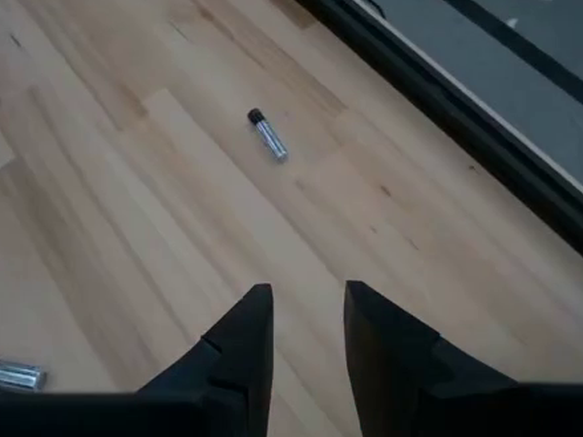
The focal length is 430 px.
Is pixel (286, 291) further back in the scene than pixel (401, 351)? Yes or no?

yes

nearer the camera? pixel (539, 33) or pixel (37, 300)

pixel (37, 300)

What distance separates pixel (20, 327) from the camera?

0.254m

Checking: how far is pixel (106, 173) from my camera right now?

0.295m

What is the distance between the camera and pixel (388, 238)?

0.285m

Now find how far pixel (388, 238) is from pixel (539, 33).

1.501m

